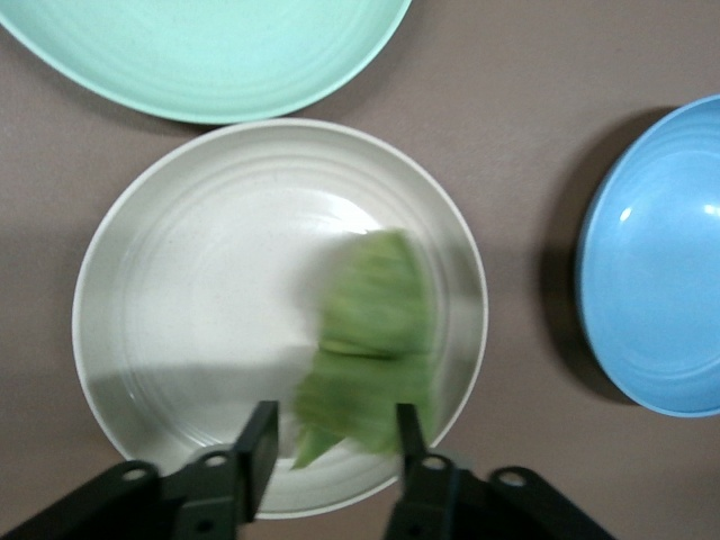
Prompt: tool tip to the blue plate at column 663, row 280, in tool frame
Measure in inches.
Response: Go 7.9 inches right, 1.9 inches up and 4.5 inches forward.

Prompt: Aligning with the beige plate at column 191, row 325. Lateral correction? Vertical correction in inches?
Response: You'd go 2.9 inches left and 1.3 inches up.

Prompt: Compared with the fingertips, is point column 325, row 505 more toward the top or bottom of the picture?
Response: Point column 325, row 505 is closer to the bottom edge than the fingertips.

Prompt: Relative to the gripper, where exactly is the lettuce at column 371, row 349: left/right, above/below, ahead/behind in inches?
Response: About 0.6 inches right, 0.9 inches up and 1.9 inches forward.

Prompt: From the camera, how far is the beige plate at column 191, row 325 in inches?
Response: The beige plate at column 191, row 325 sits about 8.4 inches away.

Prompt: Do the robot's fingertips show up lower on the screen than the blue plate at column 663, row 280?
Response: Yes.

